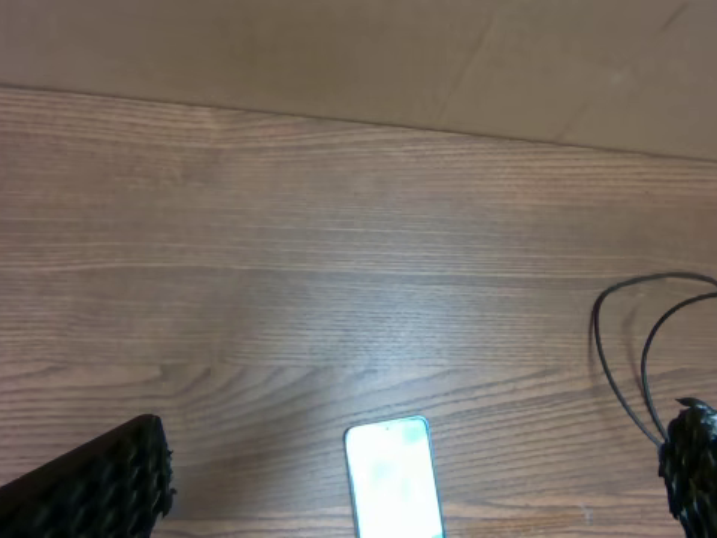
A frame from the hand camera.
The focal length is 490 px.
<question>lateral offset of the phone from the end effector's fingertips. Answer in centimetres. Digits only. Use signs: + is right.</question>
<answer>-0.6</answer>
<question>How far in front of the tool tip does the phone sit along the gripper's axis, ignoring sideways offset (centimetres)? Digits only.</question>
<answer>21.7</answer>
